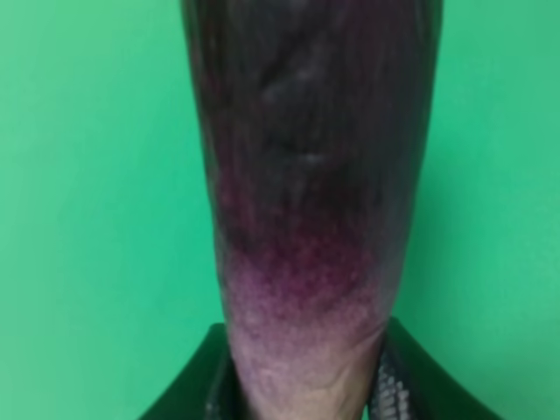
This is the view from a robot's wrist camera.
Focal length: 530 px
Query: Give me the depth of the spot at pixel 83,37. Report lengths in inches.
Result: 11.0 inches
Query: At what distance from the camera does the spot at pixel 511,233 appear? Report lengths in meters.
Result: 0.308 meters
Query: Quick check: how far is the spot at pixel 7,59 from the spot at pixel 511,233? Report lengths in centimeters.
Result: 29.0 centimeters
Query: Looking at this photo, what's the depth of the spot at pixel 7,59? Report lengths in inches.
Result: 11.0 inches
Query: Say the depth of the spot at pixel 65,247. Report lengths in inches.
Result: 11.7 inches
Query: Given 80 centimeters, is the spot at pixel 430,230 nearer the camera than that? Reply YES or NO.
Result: YES
